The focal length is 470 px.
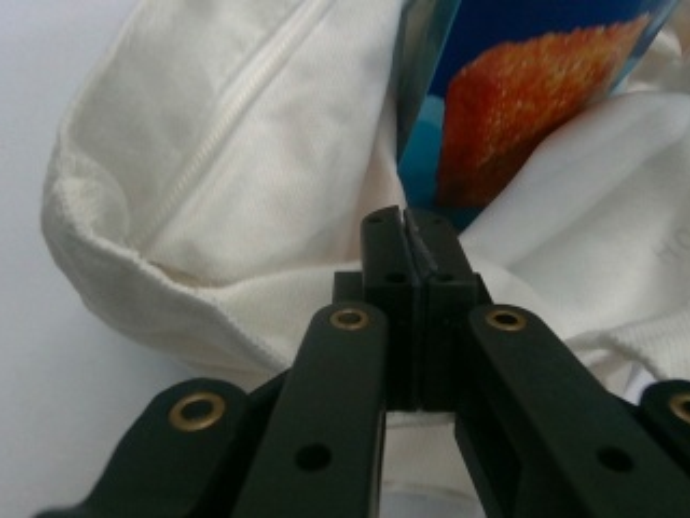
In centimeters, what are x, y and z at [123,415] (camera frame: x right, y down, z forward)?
(-7.2, 5.1, 15.5)

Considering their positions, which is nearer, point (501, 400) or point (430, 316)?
point (501, 400)

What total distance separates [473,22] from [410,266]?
62mm

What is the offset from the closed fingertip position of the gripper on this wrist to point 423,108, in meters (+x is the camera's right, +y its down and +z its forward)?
(0.012, -0.038, 0.024)

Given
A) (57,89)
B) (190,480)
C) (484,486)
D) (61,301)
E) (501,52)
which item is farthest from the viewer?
(57,89)

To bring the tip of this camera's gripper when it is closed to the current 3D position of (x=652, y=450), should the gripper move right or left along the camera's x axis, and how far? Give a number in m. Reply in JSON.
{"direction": "right", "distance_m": 0.024}

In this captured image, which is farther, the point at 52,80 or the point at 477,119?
the point at 52,80

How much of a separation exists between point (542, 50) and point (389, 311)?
0.290 feet

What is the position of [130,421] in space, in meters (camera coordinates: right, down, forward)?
(-0.069, 0.053, 0.155)

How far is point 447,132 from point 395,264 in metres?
0.068

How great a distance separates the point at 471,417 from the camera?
0.258ft

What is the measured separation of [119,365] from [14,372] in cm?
3.1

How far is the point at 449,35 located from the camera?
0.363 ft

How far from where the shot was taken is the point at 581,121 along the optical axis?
15.9 centimetres

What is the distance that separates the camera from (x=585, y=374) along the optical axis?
0.062 meters

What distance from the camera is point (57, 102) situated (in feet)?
0.704

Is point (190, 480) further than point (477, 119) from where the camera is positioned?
No

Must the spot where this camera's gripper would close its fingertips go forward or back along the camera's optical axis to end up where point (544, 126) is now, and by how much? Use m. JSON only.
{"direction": "forward", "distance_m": 0.046}

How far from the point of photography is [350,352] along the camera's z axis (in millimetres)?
70

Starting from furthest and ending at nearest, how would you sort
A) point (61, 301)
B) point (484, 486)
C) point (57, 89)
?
1. point (57, 89)
2. point (61, 301)
3. point (484, 486)

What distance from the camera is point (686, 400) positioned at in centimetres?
5.9

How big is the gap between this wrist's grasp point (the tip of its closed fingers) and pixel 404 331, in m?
0.029

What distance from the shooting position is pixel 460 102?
132 millimetres

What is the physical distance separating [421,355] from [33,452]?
0.430 ft

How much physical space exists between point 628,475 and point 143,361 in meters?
0.154

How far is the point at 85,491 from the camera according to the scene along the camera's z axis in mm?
143

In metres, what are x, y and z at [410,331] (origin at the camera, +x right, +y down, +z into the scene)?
(0.012, 0.013, 0.085)
